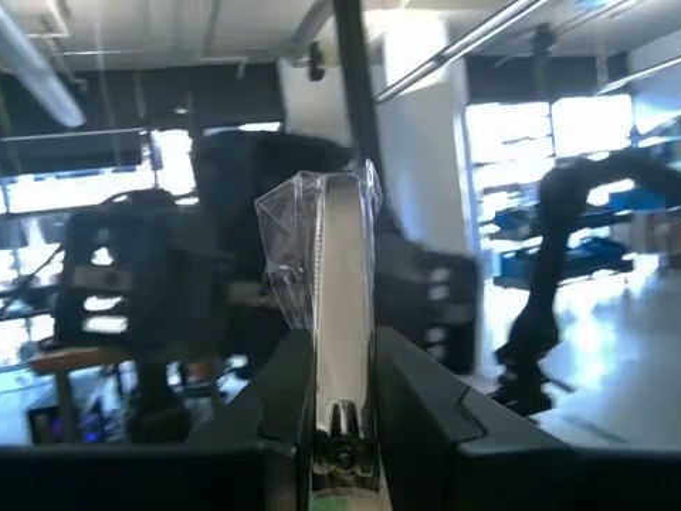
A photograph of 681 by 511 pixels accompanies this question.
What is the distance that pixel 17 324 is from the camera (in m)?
3.745

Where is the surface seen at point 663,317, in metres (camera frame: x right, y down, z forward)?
(2.556, 0.492, 3.822)

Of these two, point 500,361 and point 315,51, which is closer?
point 500,361

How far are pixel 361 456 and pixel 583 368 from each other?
3456 mm

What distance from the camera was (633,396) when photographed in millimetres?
2659

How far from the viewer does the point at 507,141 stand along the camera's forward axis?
474.6 centimetres

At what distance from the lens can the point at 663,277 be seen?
196.80 inches

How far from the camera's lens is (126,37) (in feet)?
12.448

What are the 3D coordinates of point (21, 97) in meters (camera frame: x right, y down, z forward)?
(-2.838, -1.412, 3.858)

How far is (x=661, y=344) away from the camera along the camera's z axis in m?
3.323

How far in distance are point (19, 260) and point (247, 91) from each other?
8.525 ft

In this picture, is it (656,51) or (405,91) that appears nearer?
(405,91)

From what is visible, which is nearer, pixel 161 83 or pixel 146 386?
pixel 146 386

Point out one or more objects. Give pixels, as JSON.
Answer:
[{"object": "clear crinkly packet", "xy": [324, 233]}]

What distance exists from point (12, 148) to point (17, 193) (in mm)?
409

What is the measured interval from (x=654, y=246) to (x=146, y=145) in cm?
530.4

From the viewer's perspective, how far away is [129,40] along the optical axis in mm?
3821

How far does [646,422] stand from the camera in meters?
2.388
